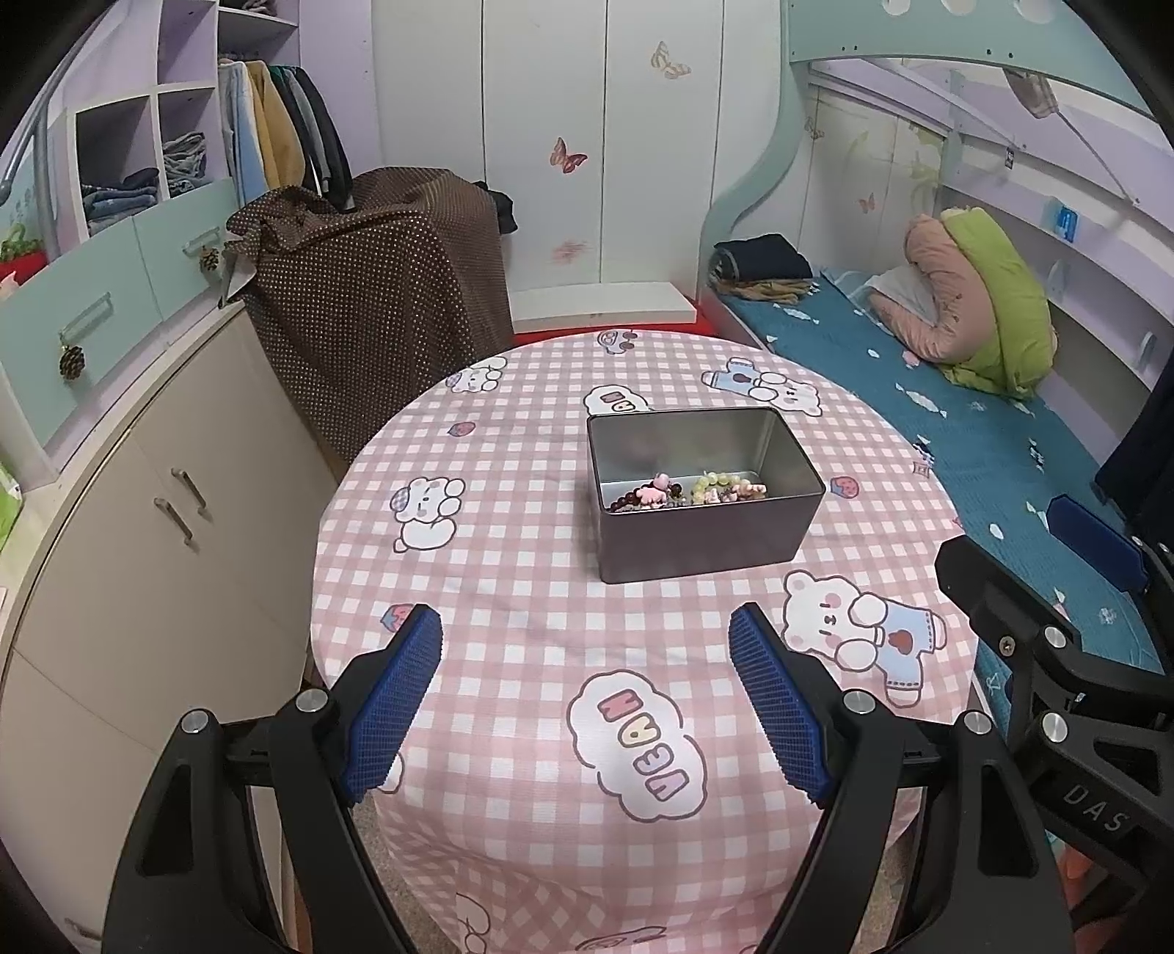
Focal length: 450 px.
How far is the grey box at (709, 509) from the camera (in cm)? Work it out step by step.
Actual size ≈ 11.5 cm
Edge pixels: (701, 409), (715, 572)
Apparent size = √((715 − 701)² + (572 − 409)²) = 164 px
Distance = focal length × actual size ÷ apparent size = 450 × 11.5 ÷ 164 = 31.6 cm
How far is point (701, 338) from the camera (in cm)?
54.6
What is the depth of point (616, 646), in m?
0.26
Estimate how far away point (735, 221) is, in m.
1.41
